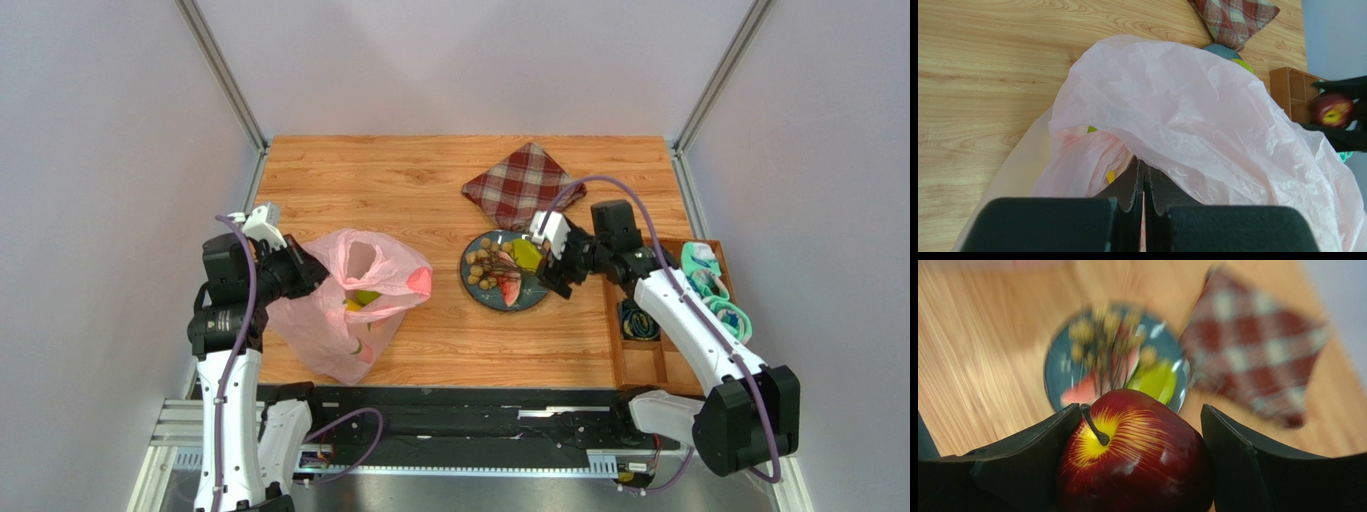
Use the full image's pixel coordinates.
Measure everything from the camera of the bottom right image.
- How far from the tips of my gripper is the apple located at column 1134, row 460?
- 59 mm
